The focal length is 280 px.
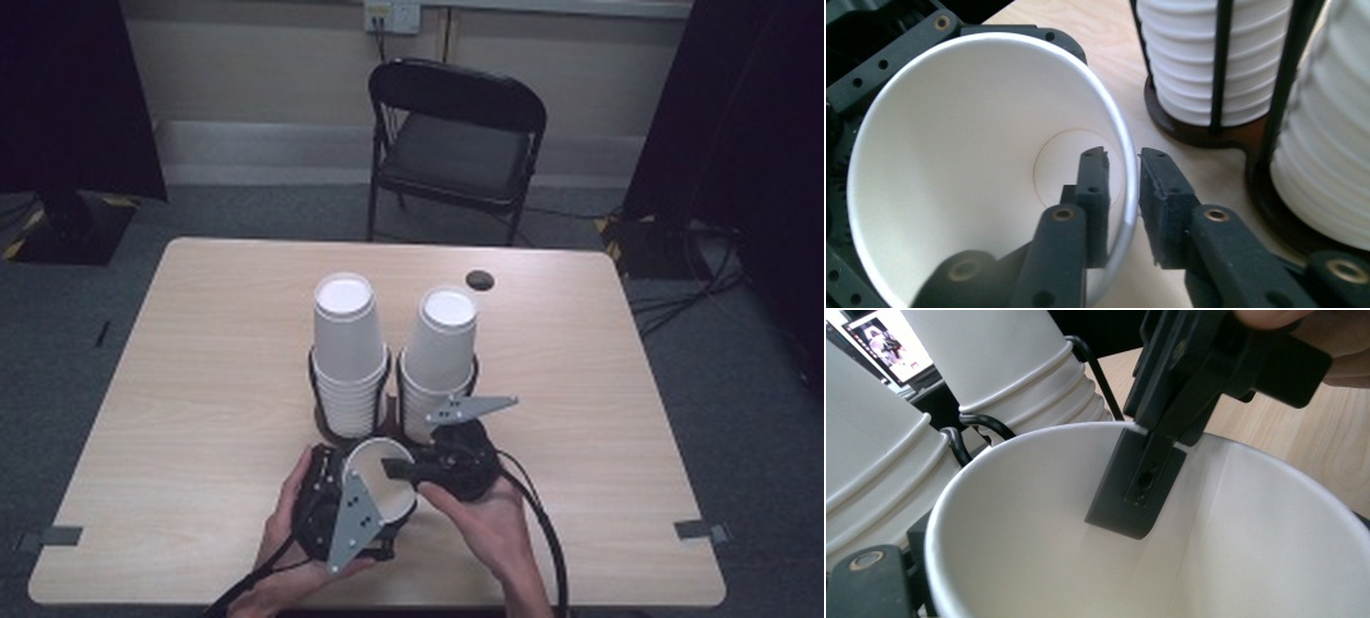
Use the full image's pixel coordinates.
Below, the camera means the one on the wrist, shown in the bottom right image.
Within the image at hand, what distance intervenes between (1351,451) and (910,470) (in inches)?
10.21

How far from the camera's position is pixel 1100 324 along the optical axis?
1.213 meters

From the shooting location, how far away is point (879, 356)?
1503mm

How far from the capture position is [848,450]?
4.46 inches

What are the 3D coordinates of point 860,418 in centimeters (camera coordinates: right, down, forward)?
(-10.2, -2.0, 11.8)

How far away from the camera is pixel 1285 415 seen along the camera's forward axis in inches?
9.24

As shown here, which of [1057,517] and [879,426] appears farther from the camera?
[879,426]

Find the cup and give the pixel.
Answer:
(1160,541)

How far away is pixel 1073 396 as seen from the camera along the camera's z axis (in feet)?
0.590

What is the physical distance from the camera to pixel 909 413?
14.1 centimetres

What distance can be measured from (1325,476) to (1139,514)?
0.158 m

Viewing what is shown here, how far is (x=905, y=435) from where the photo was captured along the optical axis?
131 mm

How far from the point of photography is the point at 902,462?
0.127m

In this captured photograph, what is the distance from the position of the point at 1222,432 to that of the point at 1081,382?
0.142 meters

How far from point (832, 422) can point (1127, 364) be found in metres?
0.466

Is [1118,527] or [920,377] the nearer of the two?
[1118,527]

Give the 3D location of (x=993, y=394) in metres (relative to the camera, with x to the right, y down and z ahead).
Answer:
(-0.060, -0.040, 0.160)

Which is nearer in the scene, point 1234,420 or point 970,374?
point 970,374
